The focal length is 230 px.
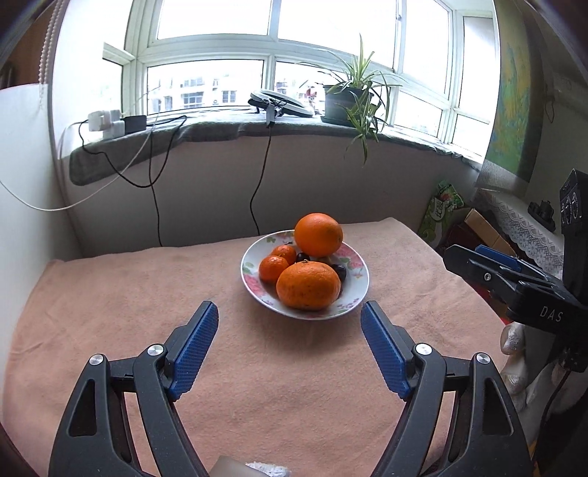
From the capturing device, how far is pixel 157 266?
32.1cm

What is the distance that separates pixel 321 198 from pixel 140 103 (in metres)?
1.057

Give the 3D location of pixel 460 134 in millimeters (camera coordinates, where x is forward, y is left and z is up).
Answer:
(1407, -1525, 976)

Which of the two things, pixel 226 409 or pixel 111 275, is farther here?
pixel 111 275

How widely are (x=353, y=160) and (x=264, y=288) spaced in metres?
0.439

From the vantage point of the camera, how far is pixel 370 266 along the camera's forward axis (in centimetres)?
36.7

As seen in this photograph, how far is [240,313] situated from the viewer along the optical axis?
273 mm

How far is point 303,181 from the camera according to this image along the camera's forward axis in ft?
1.777

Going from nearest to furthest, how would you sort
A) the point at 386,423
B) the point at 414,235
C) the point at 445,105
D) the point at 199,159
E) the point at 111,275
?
the point at 386,423 → the point at 111,275 → the point at 199,159 → the point at 414,235 → the point at 445,105

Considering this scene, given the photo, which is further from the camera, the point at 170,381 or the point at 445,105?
the point at 445,105

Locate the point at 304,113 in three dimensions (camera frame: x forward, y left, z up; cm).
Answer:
(68.1, -5.2, 44.8)

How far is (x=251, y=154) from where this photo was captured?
0.461 meters

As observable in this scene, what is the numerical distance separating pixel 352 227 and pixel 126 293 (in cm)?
44.2

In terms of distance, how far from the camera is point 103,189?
0.370 meters

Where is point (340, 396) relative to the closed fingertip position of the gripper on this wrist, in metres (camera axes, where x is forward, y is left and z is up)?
(0.058, -0.051, -0.120)

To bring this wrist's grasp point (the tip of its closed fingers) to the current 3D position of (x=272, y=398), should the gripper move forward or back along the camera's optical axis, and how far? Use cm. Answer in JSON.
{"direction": "forward", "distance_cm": 5.4}

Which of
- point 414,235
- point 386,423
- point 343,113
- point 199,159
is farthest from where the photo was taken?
point 343,113

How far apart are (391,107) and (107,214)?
5.530 ft

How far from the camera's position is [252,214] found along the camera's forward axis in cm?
51.9

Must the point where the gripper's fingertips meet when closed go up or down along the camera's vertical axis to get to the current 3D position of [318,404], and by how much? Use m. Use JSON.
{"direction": "down", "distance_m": 0.124}

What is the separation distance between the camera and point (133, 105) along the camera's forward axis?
768mm

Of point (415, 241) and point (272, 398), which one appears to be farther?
point (415, 241)

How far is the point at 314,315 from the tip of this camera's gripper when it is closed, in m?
0.128

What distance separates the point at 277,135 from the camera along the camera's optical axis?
45.8cm

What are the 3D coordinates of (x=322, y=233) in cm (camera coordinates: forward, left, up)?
(30.8, -4.4, 1.4)

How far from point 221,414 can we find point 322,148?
0.546 meters

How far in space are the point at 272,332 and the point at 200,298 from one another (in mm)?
110
